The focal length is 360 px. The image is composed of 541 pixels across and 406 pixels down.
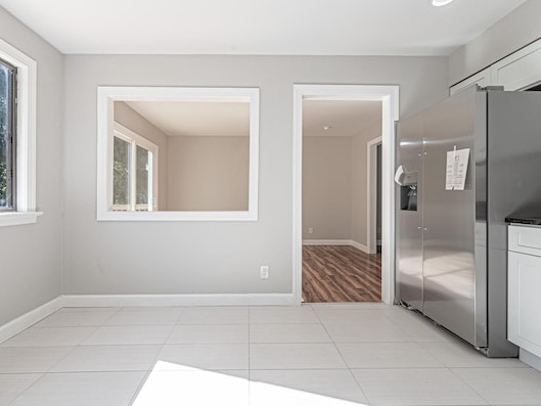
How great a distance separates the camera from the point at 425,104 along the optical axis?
3596 mm

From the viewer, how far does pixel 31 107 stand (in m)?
2.85

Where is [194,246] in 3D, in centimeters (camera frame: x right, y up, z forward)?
(-73, -42, 346)

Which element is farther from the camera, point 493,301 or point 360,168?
point 360,168

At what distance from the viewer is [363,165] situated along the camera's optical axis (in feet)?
24.3

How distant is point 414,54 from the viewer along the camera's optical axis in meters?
3.52

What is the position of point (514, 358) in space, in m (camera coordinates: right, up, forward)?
(1.57, -1.00, 2.42)

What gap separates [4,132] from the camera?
267cm

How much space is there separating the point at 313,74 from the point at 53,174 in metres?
2.59

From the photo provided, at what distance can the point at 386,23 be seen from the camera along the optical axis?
2877 millimetres

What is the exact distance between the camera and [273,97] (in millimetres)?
3461

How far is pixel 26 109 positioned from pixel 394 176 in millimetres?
3272

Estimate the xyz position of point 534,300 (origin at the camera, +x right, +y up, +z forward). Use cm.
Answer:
(153, -56, 218)

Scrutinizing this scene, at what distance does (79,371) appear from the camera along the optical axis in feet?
6.95

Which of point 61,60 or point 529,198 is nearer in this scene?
point 529,198

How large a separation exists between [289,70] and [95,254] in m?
2.56

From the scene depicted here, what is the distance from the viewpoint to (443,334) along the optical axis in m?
2.83

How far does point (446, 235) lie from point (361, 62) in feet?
6.03

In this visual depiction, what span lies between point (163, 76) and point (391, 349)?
301cm

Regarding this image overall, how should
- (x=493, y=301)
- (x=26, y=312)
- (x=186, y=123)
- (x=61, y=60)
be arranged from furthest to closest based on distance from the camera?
1. (x=186, y=123)
2. (x=61, y=60)
3. (x=26, y=312)
4. (x=493, y=301)

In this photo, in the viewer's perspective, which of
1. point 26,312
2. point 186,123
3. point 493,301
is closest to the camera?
point 493,301

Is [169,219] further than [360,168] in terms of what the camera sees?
No

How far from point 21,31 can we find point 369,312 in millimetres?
3751
